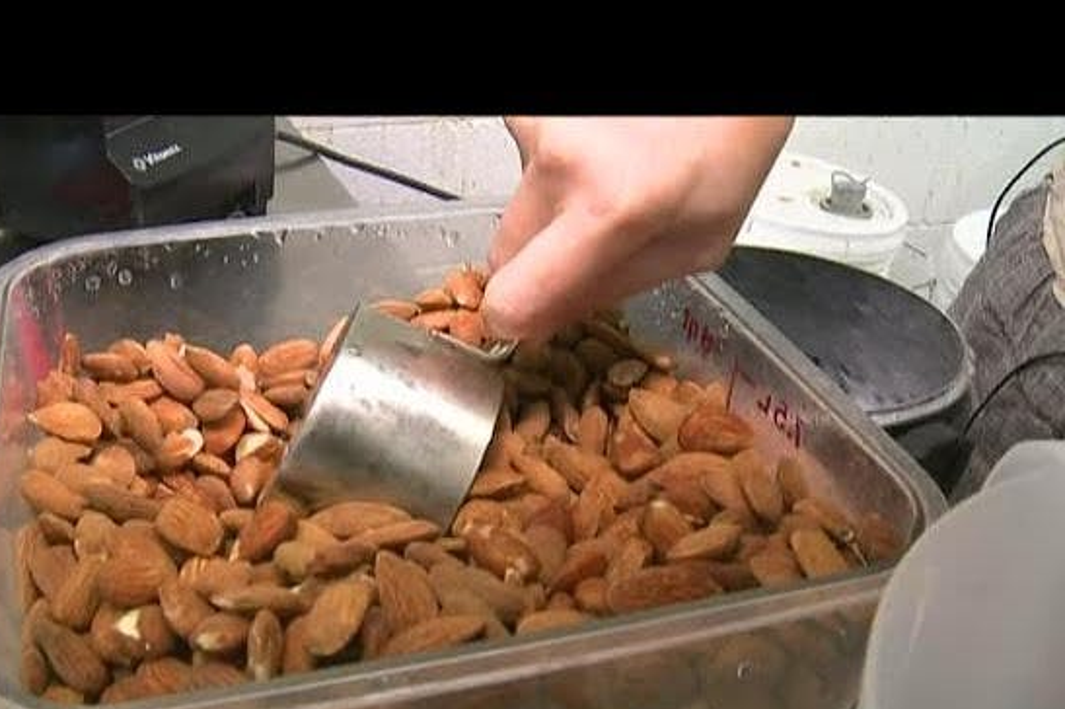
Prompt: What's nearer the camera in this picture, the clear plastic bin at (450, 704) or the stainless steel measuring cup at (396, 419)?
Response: the clear plastic bin

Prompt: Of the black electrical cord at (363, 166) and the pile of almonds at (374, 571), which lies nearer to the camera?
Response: the pile of almonds

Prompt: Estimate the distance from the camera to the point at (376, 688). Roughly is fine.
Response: ~45 cm

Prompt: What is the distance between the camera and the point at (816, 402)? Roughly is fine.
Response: ~57 cm

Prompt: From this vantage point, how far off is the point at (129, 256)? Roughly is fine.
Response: ~62 cm

